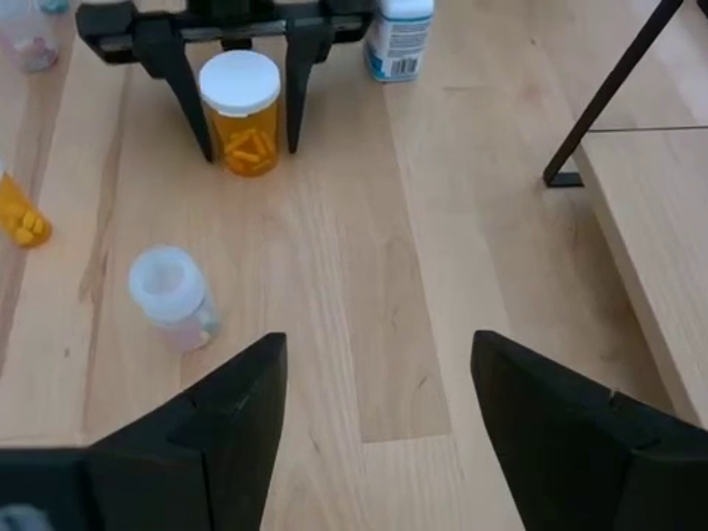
Set the gripper width for the white cap at column 239, row 75: how wide is it?
approx. 4.4 cm
Distance from camera: which is greater, the white bottle at column 394, row 43 or the white cap at column 239, row 75?
the white bottle
How much is the distance from the white bottle at column 394, row 43 to the white cap at column 239, row 75?
approx. 12.6 cm
